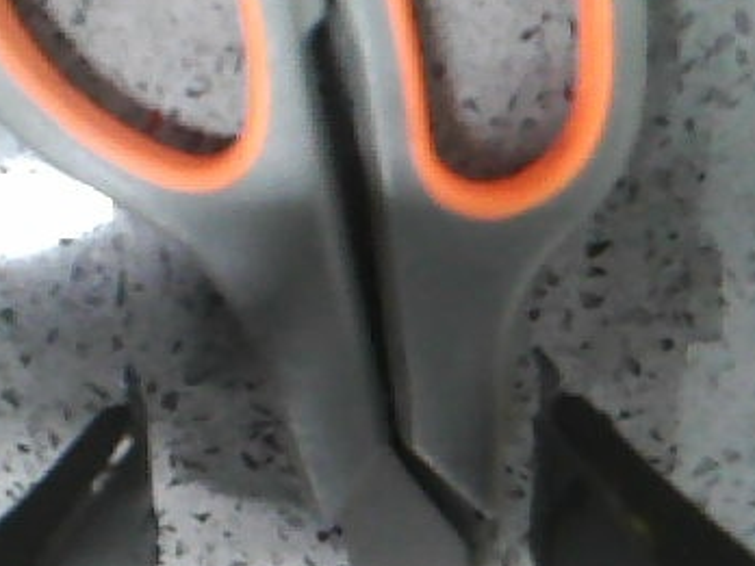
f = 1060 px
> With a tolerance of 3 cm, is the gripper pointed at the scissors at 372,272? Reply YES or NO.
YES
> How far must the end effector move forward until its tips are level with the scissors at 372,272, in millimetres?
13 mm
